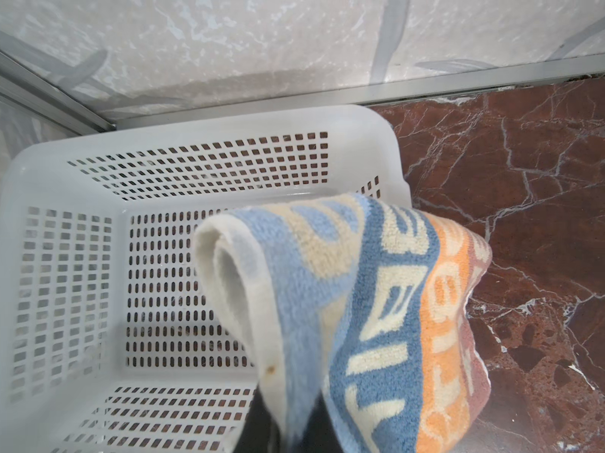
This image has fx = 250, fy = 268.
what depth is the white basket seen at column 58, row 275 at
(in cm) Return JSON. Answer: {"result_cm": 24.8}
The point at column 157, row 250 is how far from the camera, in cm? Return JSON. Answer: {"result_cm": 30.3}
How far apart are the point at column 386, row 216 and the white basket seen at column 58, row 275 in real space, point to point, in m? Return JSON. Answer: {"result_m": 0.320}
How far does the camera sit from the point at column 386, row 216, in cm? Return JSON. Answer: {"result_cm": 11.7}
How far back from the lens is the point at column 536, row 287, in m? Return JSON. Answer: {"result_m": 0.274}
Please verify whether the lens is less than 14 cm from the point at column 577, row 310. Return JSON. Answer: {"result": false}
